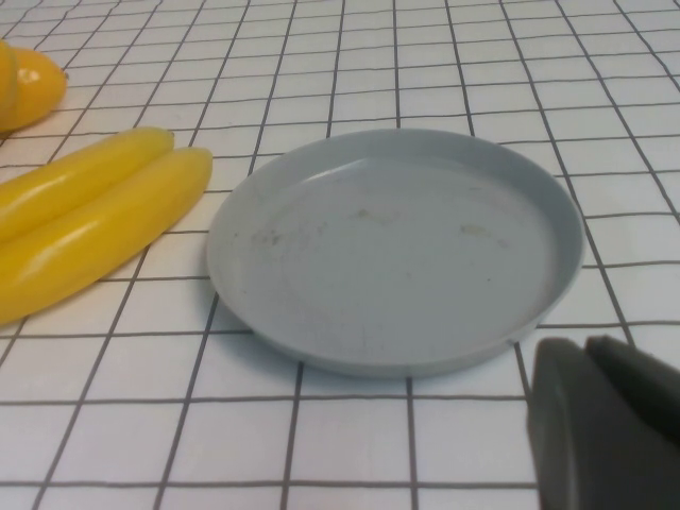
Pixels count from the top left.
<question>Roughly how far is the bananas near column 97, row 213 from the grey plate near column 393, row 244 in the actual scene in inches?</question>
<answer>6.3</answer>
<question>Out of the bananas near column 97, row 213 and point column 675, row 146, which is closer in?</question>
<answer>bananas near column 97, row 213</answer>
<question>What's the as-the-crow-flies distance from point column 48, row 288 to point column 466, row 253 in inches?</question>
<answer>8.5</answer>
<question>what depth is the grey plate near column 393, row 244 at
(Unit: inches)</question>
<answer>13.9</answer>
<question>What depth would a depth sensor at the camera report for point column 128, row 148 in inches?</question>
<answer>15.8</answer>
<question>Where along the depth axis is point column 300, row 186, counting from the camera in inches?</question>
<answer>15.7</answer>
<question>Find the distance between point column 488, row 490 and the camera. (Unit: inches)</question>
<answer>9.6</answer>
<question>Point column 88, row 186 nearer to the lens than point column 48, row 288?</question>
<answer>no</answer>
